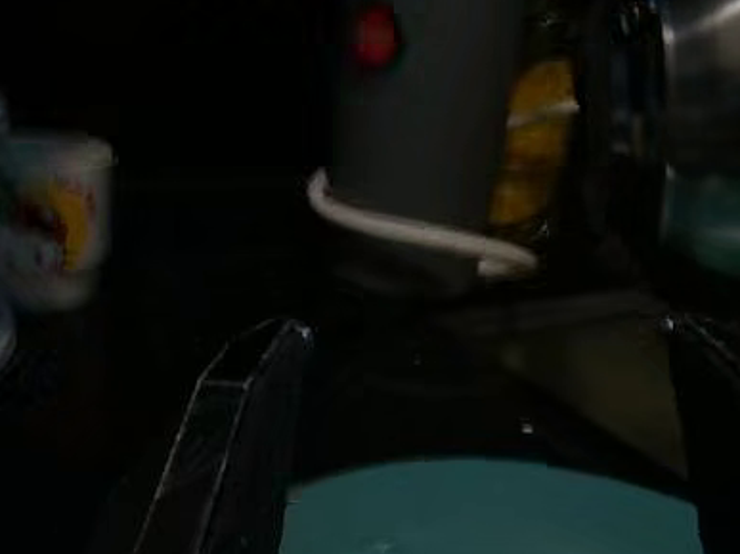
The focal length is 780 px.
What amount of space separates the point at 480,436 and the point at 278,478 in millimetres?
261

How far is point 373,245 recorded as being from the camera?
49.0cm

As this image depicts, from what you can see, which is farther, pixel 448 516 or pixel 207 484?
pixel 448 516

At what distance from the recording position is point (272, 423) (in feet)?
0.304

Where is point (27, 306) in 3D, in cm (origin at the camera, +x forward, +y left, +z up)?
(41.8, 17.7, -1.5)

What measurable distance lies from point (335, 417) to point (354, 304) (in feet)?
0.457

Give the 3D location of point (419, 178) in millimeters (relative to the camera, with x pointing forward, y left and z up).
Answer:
(477, -31, 61)

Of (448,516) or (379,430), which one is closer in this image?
(448,516)

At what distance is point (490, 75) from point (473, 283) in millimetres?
136

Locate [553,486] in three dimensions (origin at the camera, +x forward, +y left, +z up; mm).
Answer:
(277, -66, -75)

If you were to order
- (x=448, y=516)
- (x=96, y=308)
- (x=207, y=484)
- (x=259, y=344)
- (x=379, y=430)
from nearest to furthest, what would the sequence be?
1. (x=207, y=484)
2. (x=259, y=344)
3. (x=448, y=516)
4. (x=379, y=430)
5. (x=96, y=308)

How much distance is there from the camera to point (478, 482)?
10.85 inches

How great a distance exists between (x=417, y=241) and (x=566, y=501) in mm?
221

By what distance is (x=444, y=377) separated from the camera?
39.9 cm

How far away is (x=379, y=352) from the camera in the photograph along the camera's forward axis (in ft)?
1.370

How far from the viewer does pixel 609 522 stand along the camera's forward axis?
26.4 centimetres

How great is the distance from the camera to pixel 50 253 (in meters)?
0.413

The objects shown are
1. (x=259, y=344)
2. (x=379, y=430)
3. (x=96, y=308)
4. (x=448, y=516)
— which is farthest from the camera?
(x=96, y=308)

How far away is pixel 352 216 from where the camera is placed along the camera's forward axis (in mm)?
477

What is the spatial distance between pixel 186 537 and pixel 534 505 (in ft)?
0.725

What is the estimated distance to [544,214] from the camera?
0.627 meters

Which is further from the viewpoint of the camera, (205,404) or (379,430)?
(379,430)
